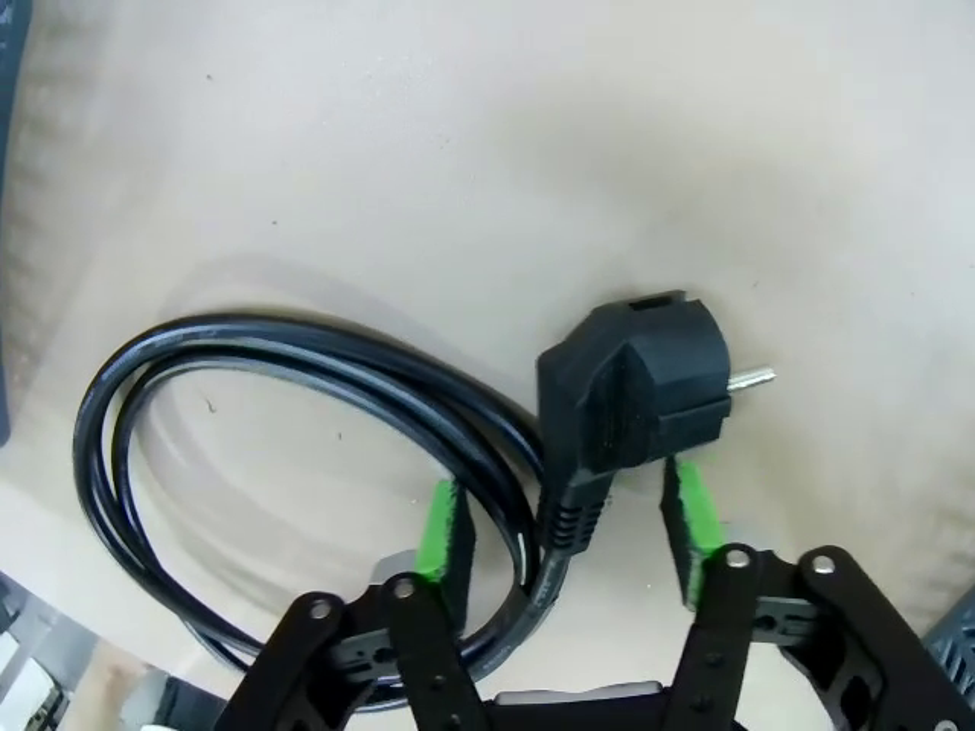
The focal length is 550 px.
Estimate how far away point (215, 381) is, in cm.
15.3
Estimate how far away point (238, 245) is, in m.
0.134
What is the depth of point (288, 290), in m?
0.138
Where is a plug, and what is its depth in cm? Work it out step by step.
Position in the image: (637, 384)
Edges: (560, 343), (658, 459)
Apparent span = √((658 − 560)² + (459 − 343)²) = 152 px
Physical span ≈ 3.3 cm
Depth = focal length × physical span / apparent span = 550 × 3.3 / 152 = 11.9 cm
